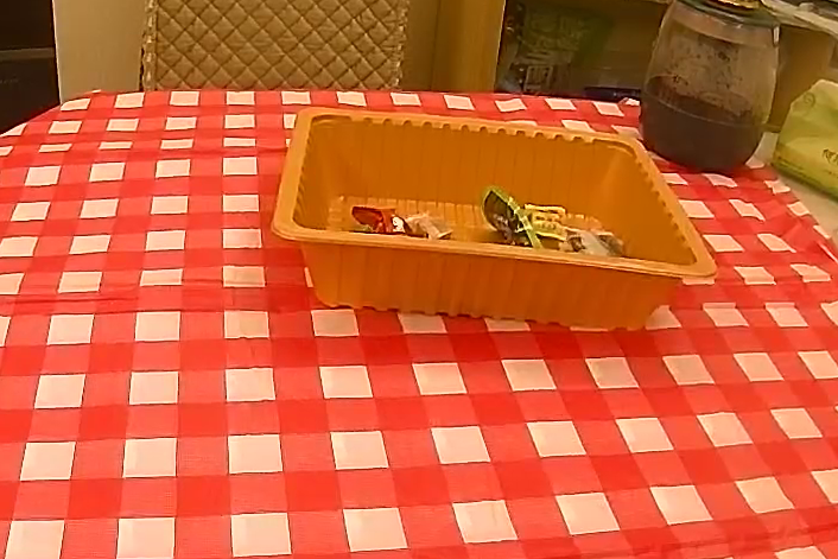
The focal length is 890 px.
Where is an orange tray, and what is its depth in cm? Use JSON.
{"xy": [602, 302], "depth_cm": 55.1}
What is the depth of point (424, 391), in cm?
51.0
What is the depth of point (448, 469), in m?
0.462
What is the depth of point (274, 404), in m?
0.491
